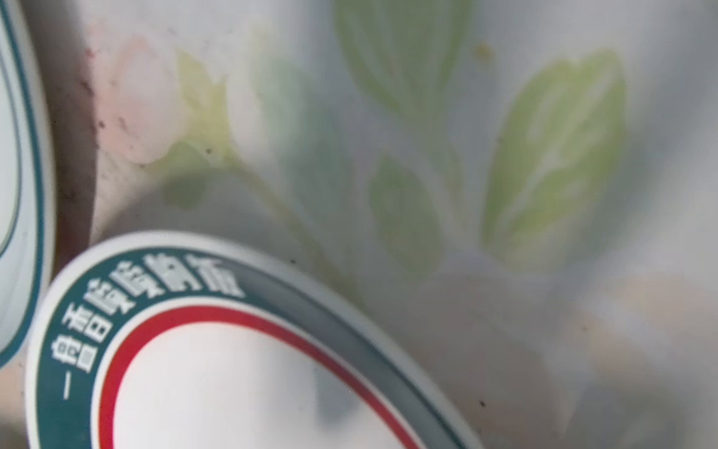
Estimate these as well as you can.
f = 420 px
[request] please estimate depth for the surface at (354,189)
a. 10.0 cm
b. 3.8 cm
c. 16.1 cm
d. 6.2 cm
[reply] a. 10.0 cm
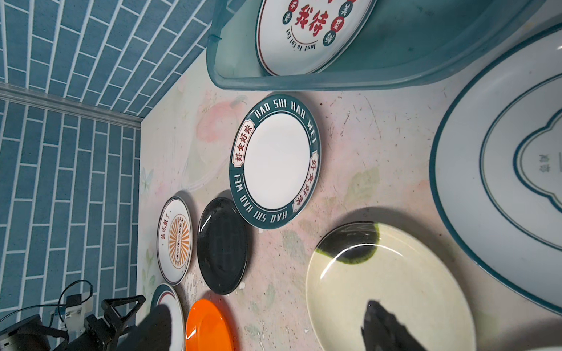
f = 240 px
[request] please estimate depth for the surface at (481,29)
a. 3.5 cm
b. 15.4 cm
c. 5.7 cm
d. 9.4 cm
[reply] b. 15.4 cm
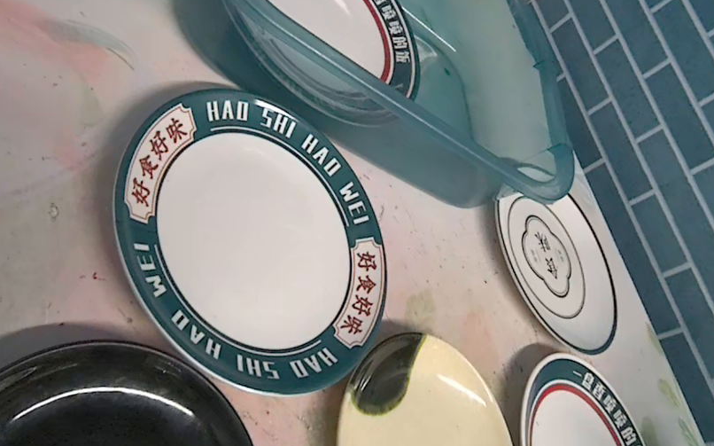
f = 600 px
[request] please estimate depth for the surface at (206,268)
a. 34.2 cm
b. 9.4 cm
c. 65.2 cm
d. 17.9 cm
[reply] a. 34.2 cm
